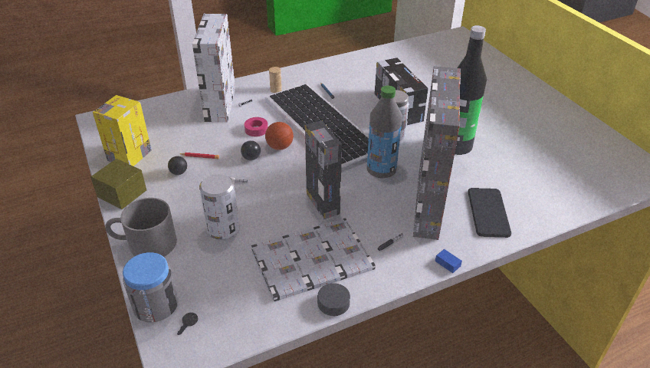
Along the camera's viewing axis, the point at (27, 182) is 2.46 meters out.
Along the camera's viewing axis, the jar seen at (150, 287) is 0.96 meters out.
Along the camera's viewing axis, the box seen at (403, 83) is 1.43 meters out.
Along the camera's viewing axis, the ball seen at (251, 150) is 1.33 meters out.
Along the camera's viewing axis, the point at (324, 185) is 1.15 meters out.
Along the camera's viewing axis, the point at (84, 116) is 1.50 meters out.
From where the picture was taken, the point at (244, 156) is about 1.34 meters away.
